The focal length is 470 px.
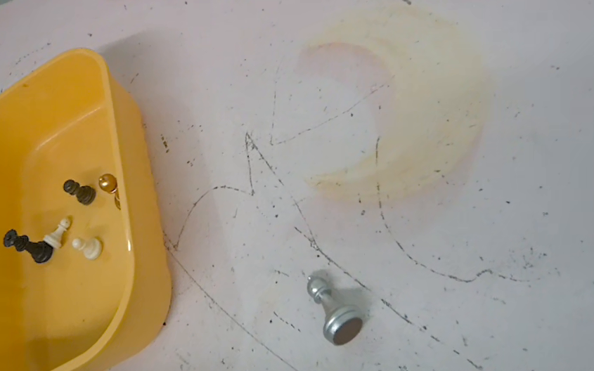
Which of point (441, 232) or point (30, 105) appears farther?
point (30, 105)

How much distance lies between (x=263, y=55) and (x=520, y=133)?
0.200 metres

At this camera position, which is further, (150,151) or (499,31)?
(150,151)

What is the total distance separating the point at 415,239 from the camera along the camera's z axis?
0.304 m

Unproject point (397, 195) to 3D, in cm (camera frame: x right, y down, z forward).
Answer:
(6.3, 0.5, 31.6)

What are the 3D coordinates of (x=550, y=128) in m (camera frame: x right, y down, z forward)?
(0.150, -0.033, 0.299)

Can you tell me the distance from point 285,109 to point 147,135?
13.1cm

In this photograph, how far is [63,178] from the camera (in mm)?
417

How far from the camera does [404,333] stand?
288 mm

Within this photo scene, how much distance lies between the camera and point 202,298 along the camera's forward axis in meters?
0.337

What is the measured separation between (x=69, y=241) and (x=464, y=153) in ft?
1.039

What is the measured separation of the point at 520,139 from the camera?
0.303 metres

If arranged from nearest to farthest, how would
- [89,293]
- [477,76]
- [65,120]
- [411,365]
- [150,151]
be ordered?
[411,365] < [477,76] < [89,293] < [150,151] < [65,120]

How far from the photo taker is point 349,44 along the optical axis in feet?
1.205

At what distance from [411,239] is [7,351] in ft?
1.019

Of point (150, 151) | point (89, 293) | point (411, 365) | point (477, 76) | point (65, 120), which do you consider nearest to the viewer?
point (411, 365)

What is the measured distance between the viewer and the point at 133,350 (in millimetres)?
318

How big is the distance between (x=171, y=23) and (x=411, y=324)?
0.331 m

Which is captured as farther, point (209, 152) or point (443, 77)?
point (209, 152)

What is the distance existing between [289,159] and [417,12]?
13.9 centimetres

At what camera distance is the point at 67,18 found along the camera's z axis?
50.6 centimetres

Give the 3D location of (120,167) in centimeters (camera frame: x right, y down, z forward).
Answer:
(-12.2, -1.2, 31.4)

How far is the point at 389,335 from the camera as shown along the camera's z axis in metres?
0.291
